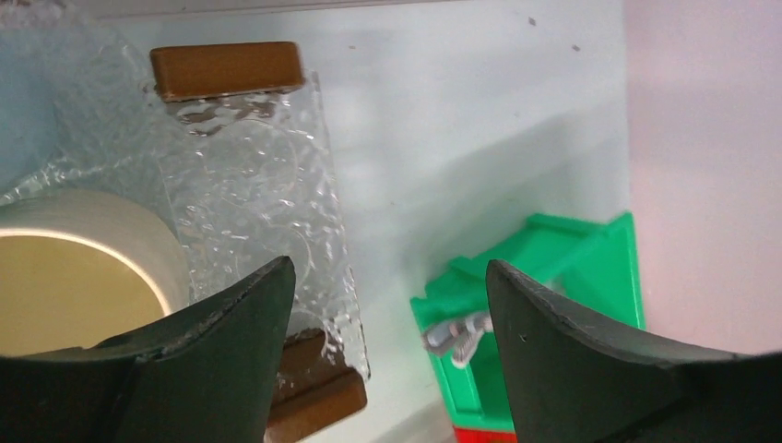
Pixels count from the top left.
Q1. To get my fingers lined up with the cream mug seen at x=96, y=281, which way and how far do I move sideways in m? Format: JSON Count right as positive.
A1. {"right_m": -0.156}

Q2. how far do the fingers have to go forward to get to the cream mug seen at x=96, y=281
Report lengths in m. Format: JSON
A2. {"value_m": 0.029}

